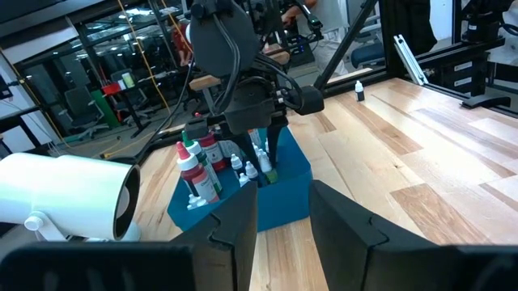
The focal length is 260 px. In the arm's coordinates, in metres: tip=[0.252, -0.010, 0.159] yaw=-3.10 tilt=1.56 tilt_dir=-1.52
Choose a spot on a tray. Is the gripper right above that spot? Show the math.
Tray: at (282, 202)
Spot straight below the gripper: below the image
Gap right in the image ≈ -0.020 m
Gap up in the image ≈ 0.180 m
Image right, in the arm's axes = (cos(yaw), sin(yaw)) = (cos(-3.10), sin(-3.10)) = (-0.999, -0.042)
Image up, in the arm's axes = (-sin(yaw), cos(yaw)) = (0.042, -0.999)
Move = gap right * image right + gap up * image up = -0.020 * (-0.999, -0.042) + 0.180 * (0.042, -0.999) = (0.028, -0.179) m
Target = tip + move = (0.252, -0.010) + (0.028, -0.179) = (0.280, -0.189) m
Distance to move = sqrt(0.028^2 + (-0.179)^2) = 0.181 m
Lined up (within 0.02 m)? 0.181 >= 0.02, so no
